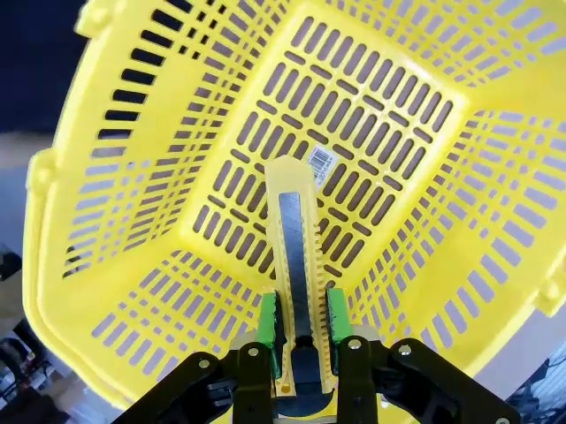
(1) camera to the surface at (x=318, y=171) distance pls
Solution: roughly 0.295 m
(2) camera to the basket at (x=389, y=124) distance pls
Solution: roughly 0.275 m
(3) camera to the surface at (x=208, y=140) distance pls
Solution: roughly 0.282 m
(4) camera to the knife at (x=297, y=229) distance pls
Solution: roughly 0.138 m
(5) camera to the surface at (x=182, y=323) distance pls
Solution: roughly 0.255 m
